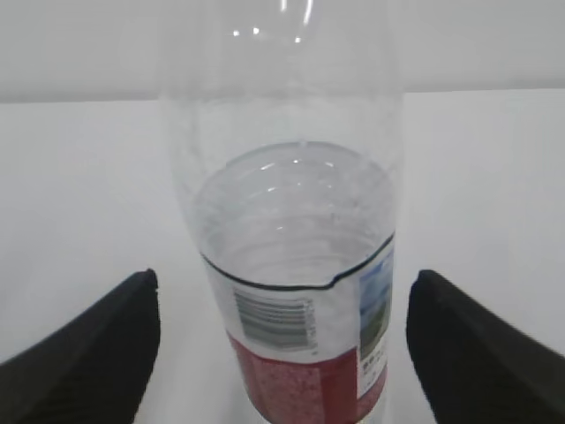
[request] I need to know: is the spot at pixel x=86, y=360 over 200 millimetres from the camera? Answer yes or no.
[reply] No
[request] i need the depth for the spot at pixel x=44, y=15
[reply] 42.1 centimetres
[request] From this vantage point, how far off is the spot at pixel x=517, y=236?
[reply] 26.3 centimetres
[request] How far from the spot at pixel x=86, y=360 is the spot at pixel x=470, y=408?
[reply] 7.2 centimetres
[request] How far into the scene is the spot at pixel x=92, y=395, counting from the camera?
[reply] 7.9 centimetres
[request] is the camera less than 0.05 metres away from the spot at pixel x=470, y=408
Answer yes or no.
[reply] No
